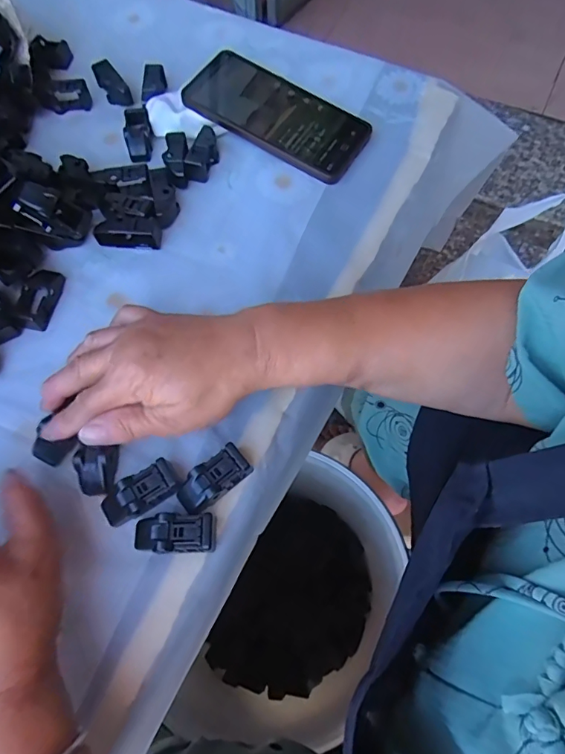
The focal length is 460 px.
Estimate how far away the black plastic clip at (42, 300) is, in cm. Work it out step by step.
Opposite edges: (49, 270), (25, 328)
Actual size across the view: about 4.8 cm
Size in the image = sqrt((49 - 25)^2 + (328 - 270)^2) = 63 px
Depth = focal length * actual size / size in the image = 460 * 4.8 / 63 = 35.0 cm
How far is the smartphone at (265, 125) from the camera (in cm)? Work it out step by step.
Opposite edges: (196, 74), (356, 157)
Actual size across the view: about 16.5 cm
Size in the image = sqrt((356 - 196)^2 + (157 - 74)^2) = 180 px
Depth = focal length * actual size / size in the image = 460 * 16.5 / 180 = 42.2 cm
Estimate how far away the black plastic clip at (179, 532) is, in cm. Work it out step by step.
Opposite edges: (135, 533), (215, 532)
Actual size across the view: about 5.0 cm
Size in the image = sqrt((215 - 135)^2 + (533 - 532)^2) = 80 px
Depth = focal length * actual size / size in the image = 460 * 5.0 / 80 = 28.8 cm
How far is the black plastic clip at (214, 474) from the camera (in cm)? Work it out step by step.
Opposite edges: (181, 505), (242, 454)
Actual size across the view: about 5.1 cm
Size in the image = sqrt((242 - 181)^2 + (505 - 454)^2) = 80 px
Depth = focal length * actual size / size in the image = 460 * 5.1 / 80 = 29.3 cm
